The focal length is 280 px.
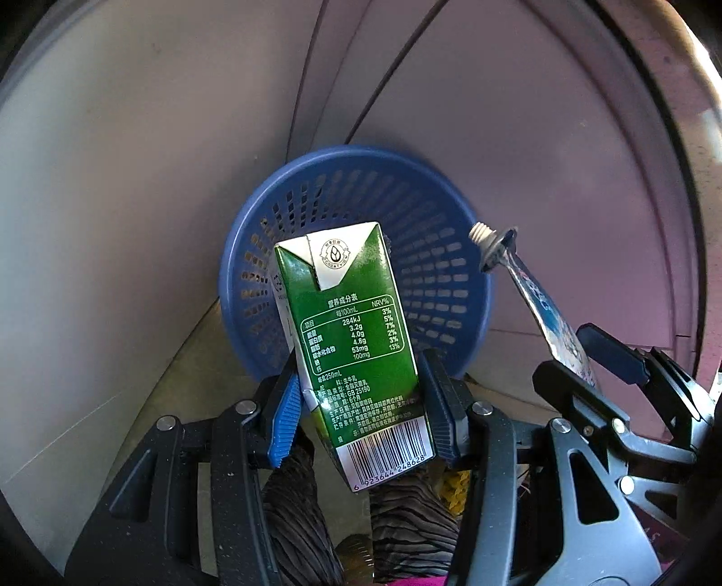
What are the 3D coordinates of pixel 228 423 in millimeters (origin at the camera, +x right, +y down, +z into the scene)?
(-39, 40, 67)

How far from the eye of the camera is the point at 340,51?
161mm

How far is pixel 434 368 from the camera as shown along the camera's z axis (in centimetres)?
9.9

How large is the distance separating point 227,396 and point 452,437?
0.776 metres

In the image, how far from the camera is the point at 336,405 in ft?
0.312

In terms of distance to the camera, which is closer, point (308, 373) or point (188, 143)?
point (308, 373)

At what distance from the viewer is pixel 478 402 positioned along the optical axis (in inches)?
3.01

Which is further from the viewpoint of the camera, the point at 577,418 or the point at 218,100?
the point at 218,100

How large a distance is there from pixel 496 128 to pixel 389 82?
89 millimetres

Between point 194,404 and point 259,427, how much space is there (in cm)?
78.3

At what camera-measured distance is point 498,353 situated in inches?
18.61

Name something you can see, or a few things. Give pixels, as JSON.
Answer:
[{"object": "tube", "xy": [537, 306]}, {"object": "blue mesh basket", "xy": [451, 252]}]

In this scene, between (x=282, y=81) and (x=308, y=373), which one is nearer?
(x=308, y=373)

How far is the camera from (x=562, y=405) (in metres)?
0.087

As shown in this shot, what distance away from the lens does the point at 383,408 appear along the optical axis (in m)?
0.098

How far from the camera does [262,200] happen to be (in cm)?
21.3

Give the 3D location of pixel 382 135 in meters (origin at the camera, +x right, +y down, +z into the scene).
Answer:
(0.019, -0.141, 0.234)

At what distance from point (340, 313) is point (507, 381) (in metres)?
0.616
